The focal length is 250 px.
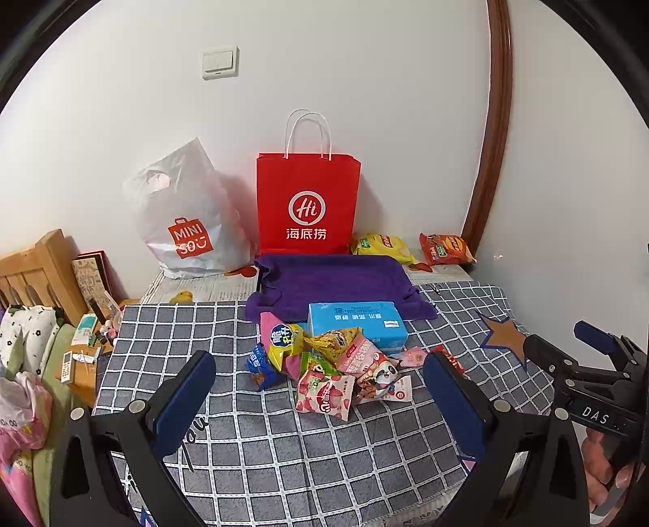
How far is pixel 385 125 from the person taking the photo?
54.8 centimetres

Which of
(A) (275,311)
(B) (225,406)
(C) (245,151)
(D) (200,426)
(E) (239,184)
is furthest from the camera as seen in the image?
(E) (239,184)

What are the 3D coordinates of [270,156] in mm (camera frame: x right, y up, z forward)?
(-112, 285, 514)

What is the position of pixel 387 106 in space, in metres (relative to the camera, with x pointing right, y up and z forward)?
(0.176, 0.451, 0.514)

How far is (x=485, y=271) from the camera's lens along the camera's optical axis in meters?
0.718

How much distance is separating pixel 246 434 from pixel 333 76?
731 millimetres

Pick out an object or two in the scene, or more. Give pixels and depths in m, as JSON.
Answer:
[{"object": "light blue tissue pack", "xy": [355, 321], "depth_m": 0.394}, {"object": "grey checked cloth", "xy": [284, 446], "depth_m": 0.263}]

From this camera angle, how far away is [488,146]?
1.872 feet

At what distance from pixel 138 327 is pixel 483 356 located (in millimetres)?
681

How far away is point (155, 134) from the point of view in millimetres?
453

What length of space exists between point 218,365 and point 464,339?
46.3 centimetres

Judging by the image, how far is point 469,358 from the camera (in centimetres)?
39.4

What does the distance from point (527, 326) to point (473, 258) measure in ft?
0.962

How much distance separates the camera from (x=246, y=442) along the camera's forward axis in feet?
0.867

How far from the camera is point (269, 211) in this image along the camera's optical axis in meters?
0.549

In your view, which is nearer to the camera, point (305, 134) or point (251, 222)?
point (305, 134)

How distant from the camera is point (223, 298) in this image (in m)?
0.512

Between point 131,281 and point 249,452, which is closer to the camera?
point 249,452
